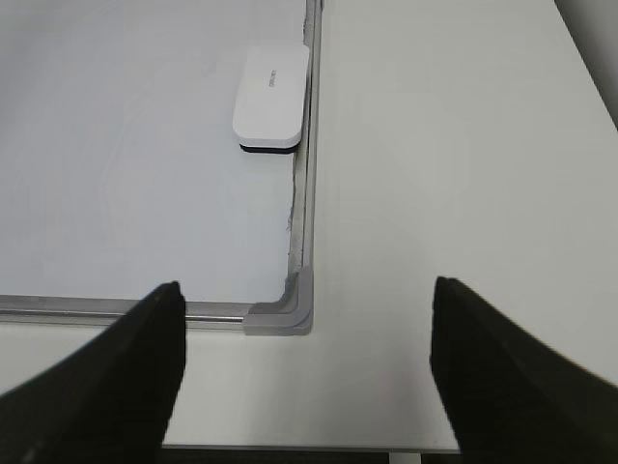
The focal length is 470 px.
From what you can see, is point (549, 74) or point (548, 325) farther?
point (549, 74)

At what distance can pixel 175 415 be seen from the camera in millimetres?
298

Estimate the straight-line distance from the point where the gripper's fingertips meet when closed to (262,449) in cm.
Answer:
20.5

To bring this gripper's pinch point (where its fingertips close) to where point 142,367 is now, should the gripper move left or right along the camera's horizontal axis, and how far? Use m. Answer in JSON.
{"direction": "left", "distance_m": 0.031}

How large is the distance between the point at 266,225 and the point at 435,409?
0.174m

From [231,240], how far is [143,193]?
0.092m

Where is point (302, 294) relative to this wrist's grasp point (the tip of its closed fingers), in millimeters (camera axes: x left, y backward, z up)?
(5, -208, -30)

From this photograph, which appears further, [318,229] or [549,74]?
[549,74]

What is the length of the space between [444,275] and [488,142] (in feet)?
0.478

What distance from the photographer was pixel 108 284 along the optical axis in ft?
1.131

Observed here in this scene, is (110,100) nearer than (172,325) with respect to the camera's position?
No

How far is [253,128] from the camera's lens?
410mm

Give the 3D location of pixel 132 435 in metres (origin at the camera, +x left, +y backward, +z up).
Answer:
(0.033, -0.087, -0.040)

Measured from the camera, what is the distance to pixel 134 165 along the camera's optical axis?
41.3 centimetres

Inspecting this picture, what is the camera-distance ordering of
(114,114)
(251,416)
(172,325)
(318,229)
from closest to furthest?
1. (172,325)
2. (251,416)
3. (318,229)
4. (114,114)

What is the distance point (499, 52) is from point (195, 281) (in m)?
0.389

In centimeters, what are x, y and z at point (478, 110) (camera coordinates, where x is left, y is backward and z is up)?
(-15.8, -45.1, 9.8)

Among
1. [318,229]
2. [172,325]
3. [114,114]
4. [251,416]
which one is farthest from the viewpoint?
[114,114]

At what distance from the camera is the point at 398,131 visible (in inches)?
17.18

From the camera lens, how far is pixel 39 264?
35.7 centimetres

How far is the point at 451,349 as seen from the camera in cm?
10.7

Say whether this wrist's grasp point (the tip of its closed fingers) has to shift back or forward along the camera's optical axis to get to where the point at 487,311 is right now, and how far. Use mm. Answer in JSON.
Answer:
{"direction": "back", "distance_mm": 20}

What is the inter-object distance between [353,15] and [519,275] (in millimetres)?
349

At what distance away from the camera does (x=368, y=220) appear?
380 millimetres

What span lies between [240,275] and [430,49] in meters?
0.325

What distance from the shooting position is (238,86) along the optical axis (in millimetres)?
471

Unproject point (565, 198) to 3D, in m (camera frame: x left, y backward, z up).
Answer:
(-0.207, -0.388, 0.013)
